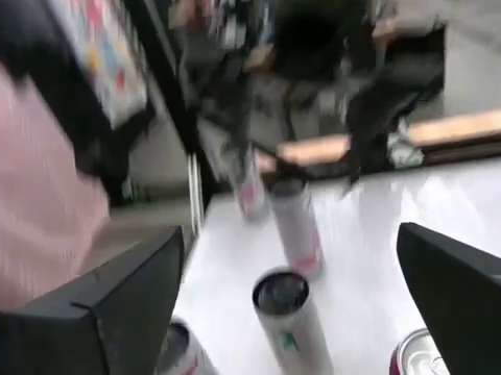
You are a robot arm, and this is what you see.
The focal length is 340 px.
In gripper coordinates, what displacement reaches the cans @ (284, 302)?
Right by 13 mm, then down by 150 mm, then forward by 154 mm

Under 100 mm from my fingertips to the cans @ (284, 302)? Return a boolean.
False

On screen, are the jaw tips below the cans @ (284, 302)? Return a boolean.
False

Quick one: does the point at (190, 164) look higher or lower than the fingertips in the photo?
Higher

